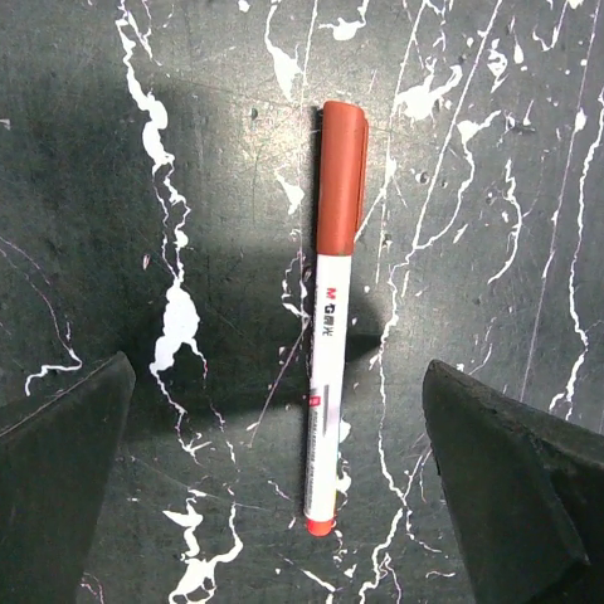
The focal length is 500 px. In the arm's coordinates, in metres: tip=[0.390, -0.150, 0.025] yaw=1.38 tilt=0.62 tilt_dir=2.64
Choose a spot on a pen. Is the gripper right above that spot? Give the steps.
Pen: pixel (345, 128)
Where the gripper would land: (267, 355)
Offset right in the image ~ 0.019 m
Offset up in the image ~ 0.068 m
Image right, in the arm's axes = (cos(yaw), sin(yaw)) = (cos(1.38), sin(1.38)) = (0.190, 0.982)
Image up, in the arm's axes = (-sin(yaw), cos(yaw)) = (-0.982, 0.190)
Move = offset right * image right + offset up * image up = 0.019 * (0.190, 0.982) + 0.068 * (-0.982, 0.190) = (-0.063, 0.032) m
Goal = tip + move = (0.390, -0.150) + (-0.063, 0.032) = (0.327, -0.118) m
Distance to move = sqrt((-0.063)**2 + 0.032**2) = 0.071 m
Lined up (within 0.02 m)? 0.071 >= 0.02, so no
